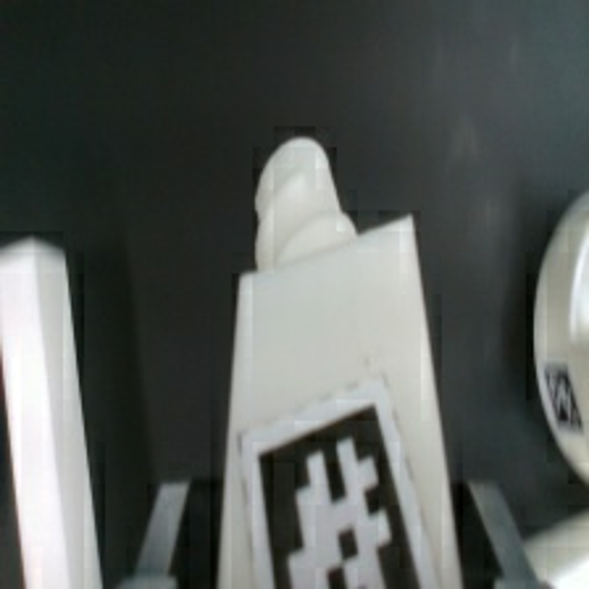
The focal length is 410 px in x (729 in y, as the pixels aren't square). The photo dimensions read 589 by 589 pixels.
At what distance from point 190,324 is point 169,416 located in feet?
0.100

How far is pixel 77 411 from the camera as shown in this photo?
0.703 ft

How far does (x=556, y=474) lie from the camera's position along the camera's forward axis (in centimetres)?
23.3

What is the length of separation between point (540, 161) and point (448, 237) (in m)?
0.061

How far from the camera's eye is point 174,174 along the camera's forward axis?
0.781ft

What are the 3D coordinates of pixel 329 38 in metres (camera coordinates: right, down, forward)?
(0.019, -0.084, 0.248)

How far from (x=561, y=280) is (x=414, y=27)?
0.375 feet

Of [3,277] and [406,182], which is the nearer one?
[3,277]

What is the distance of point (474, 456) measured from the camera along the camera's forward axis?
0.232m

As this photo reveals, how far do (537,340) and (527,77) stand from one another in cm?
8.9

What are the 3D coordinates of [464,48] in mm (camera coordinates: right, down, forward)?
(99, -81, 249)

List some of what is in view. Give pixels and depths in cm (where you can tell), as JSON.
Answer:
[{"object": "dark counter", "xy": [159, 159], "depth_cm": 23.8}, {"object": "leg block", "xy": [329, 369]}]

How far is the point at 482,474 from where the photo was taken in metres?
0.232

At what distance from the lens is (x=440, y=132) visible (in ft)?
0.804

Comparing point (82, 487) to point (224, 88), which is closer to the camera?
point (82, 487)

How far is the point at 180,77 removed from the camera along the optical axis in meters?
0.242

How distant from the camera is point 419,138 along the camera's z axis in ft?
0.802
